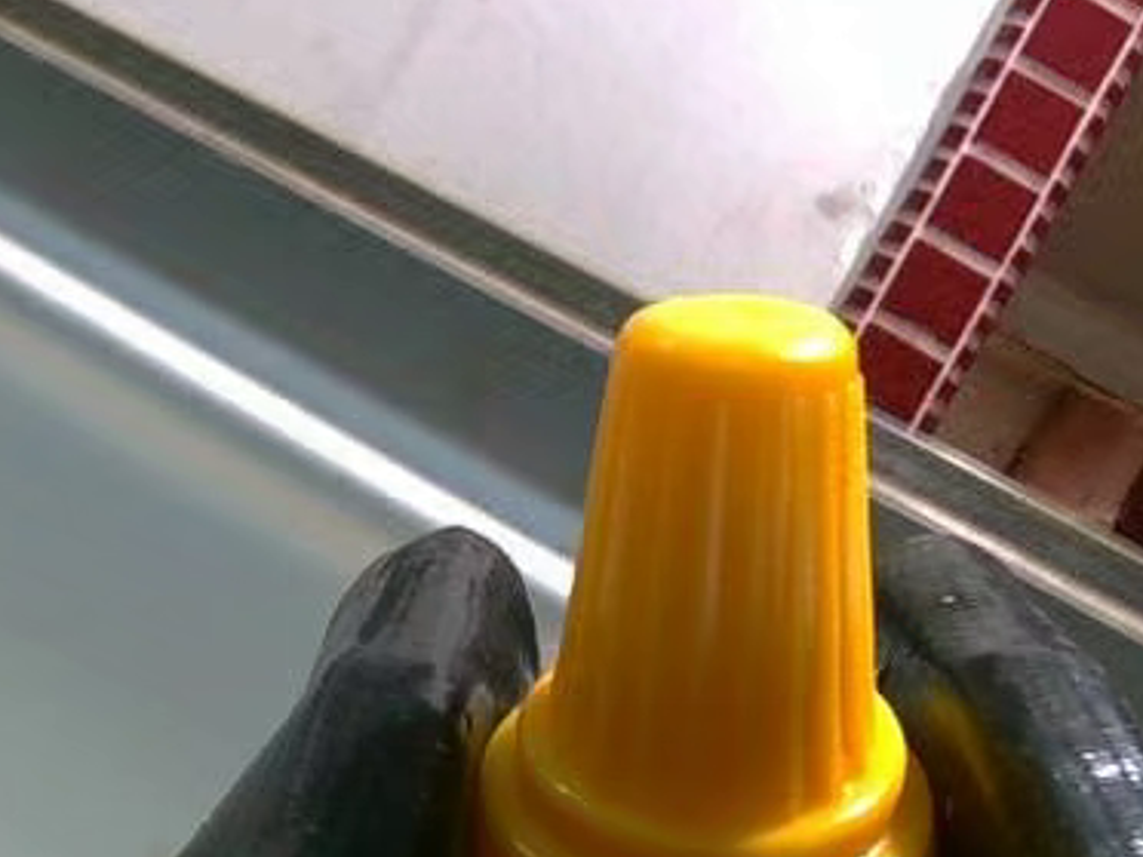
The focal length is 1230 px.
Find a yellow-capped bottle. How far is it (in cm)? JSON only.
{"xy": [708, 790], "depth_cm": 6.5}
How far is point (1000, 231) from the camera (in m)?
0.691
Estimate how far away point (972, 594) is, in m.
0.081
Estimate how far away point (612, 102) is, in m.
0.724
